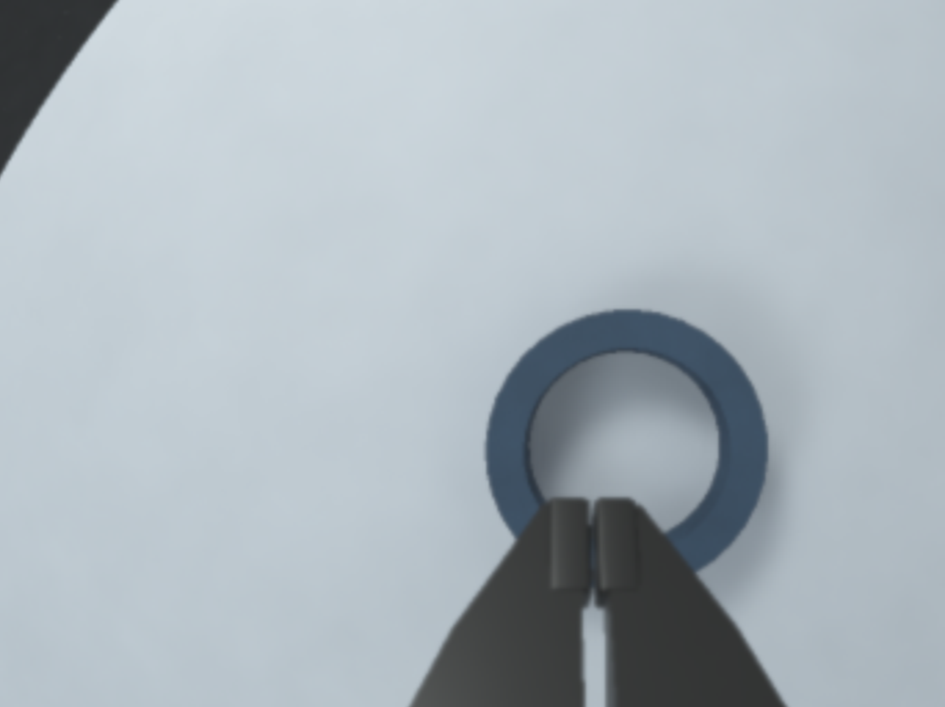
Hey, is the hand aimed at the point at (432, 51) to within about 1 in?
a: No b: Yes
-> a: No
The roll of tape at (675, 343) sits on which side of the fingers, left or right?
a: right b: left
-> a: right
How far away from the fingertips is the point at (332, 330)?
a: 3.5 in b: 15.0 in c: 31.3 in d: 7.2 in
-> d: 7.2 in
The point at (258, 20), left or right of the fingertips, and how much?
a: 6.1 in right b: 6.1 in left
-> b: 6.1 in left
